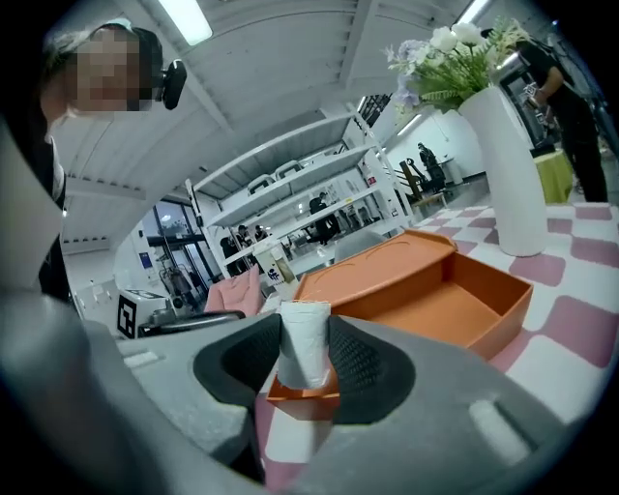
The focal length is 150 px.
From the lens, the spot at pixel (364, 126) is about 123 cm away.
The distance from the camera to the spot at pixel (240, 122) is 167 cm.
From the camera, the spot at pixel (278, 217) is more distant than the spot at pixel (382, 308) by 640 cm.
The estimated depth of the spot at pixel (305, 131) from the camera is 125 cm.
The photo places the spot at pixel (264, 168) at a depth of 168 cm.
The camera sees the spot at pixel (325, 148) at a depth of 185 cm.
